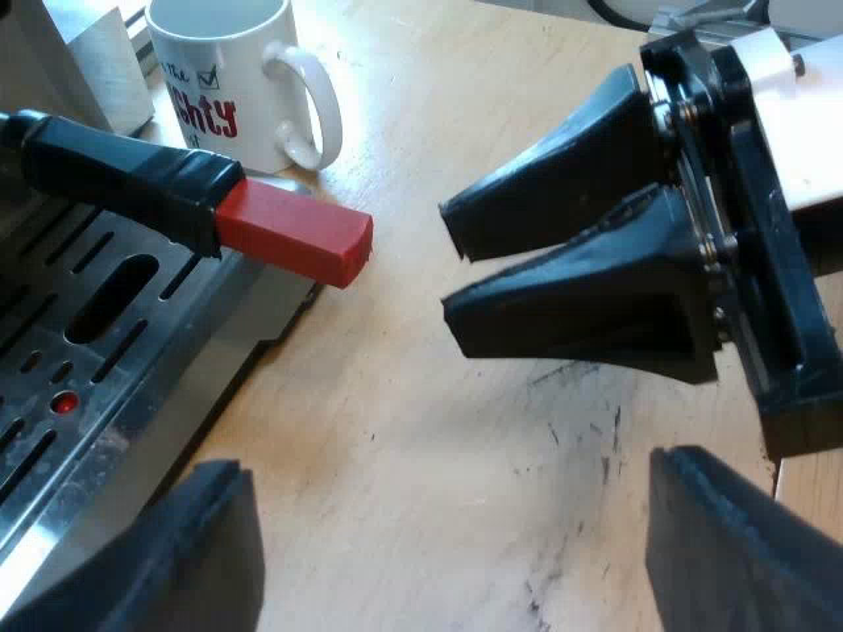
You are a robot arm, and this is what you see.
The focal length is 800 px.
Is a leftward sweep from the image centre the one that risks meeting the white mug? yes
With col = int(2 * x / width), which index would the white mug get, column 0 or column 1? column 0
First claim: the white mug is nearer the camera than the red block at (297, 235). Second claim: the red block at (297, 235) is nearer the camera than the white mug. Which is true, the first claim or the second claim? the second claim
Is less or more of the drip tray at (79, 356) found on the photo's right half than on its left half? less
